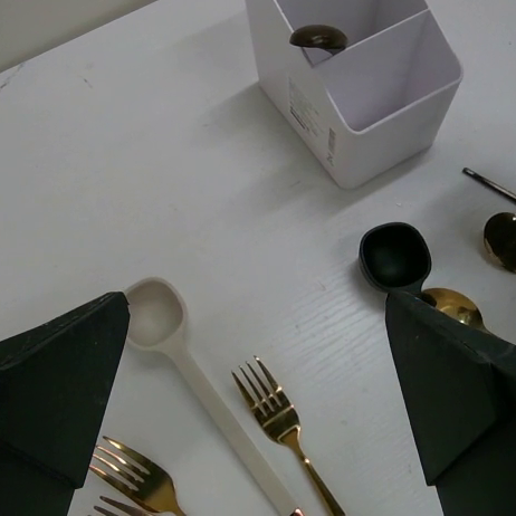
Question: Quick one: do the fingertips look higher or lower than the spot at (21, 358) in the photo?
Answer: The fingertips are higher in the photo.

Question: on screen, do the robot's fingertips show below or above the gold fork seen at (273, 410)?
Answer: The robot's fingertips appear above the gold fork seen at (273, 410) in the picture.

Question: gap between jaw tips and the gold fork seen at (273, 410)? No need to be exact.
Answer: I estimate 15 centimeters.

